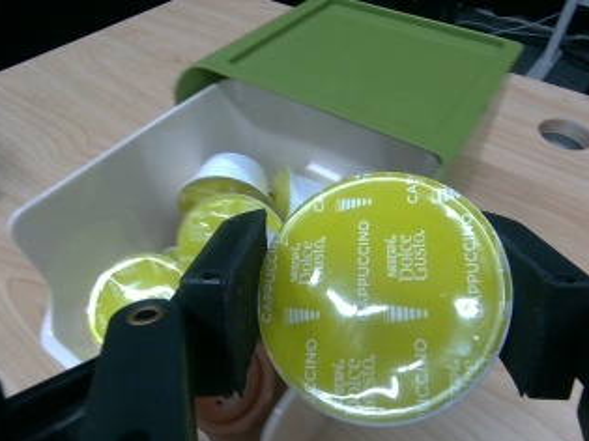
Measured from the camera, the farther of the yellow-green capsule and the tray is the tray.
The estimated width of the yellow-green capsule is 51 millimetres.
